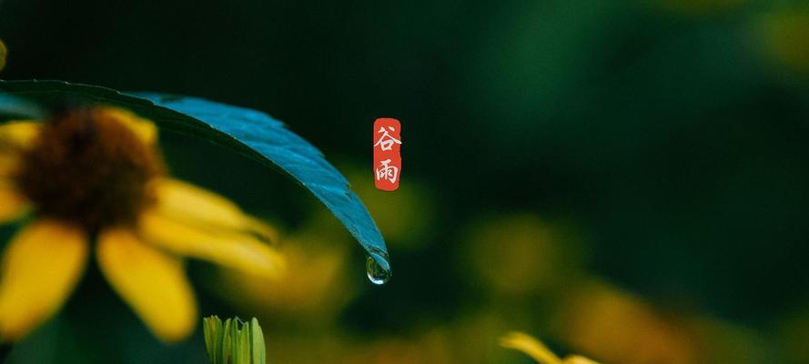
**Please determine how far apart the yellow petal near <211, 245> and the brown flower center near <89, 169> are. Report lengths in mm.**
17

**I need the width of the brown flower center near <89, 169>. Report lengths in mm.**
14

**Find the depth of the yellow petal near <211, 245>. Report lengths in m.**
0.147

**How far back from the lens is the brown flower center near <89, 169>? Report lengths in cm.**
15.5

